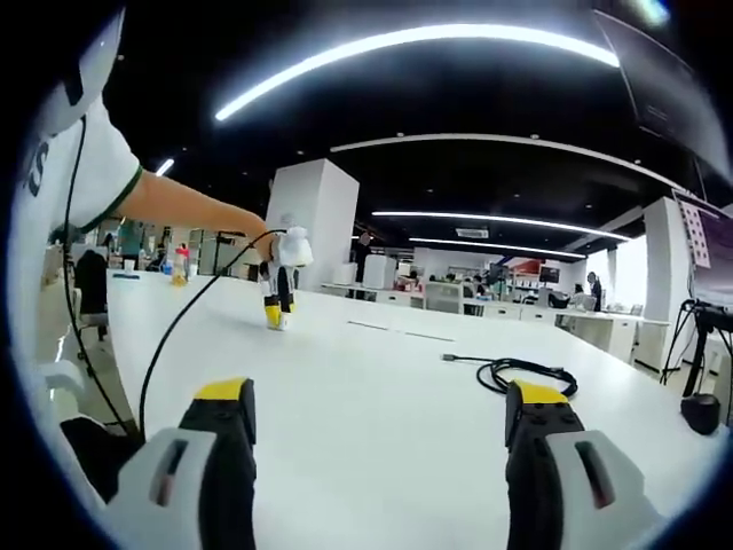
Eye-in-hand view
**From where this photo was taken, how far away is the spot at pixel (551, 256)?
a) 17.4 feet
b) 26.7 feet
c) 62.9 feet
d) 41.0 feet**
a

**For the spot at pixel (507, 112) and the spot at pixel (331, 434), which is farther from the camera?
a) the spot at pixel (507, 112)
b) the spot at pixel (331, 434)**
a

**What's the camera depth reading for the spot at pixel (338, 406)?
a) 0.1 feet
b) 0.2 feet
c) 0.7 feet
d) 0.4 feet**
c

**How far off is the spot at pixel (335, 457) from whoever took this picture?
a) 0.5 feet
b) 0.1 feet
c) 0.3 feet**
a

